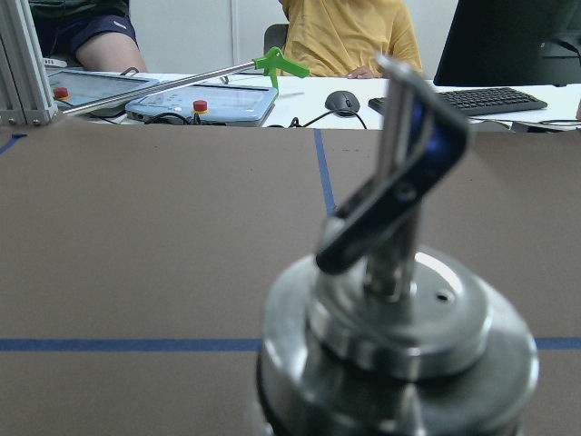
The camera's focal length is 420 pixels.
**Tell me the distance from the camera to the spot at pixel [447, 265].
A. 0.071 m
B. 0.107 m
C. 0.048 m
D. 0.159 m**
D. 0.159 m

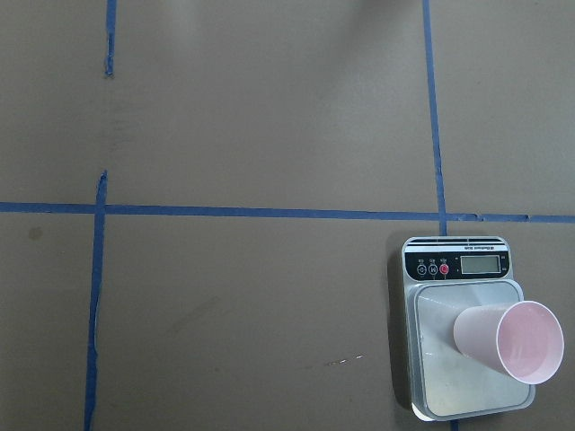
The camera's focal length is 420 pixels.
**Tell me the distance from the camera to the spot at pixel [153, 168].
A. 1.067 m
B. 0.454 m
C. 0.696 m**
B. 0.454 m

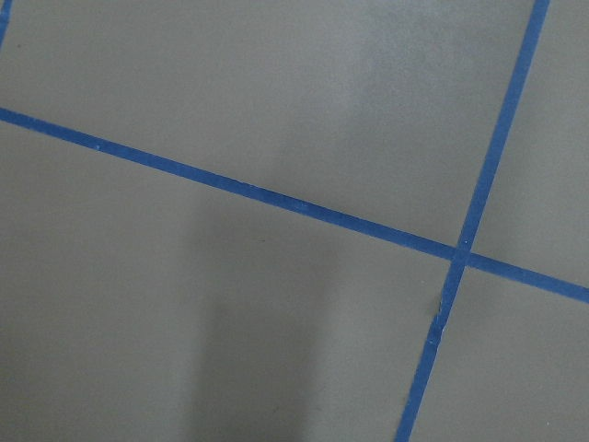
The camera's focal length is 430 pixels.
**Tell me the distance from the camera to the spot at pixel [119, 100].
A. 0.334 m
B. 0.597 m
C. 0.187 m**
A. 0.334 m

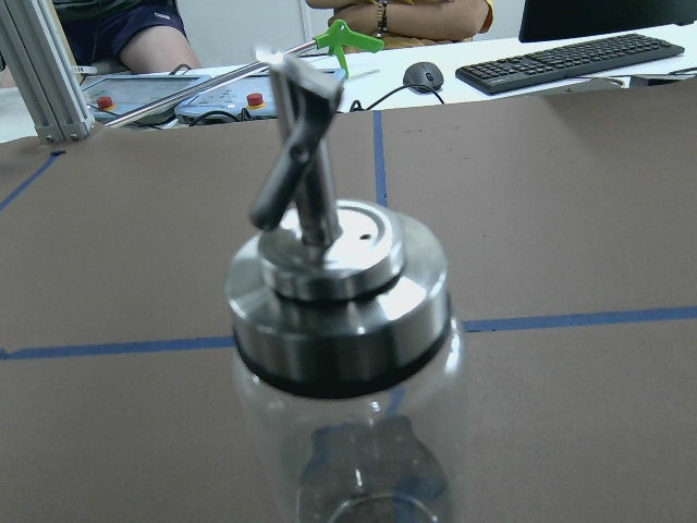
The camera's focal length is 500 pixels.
**Tell me the distance from the camera to the spot at pixel [344, 265].
A. 0.062 m
B. 0.102 m**
B. 0.102 m

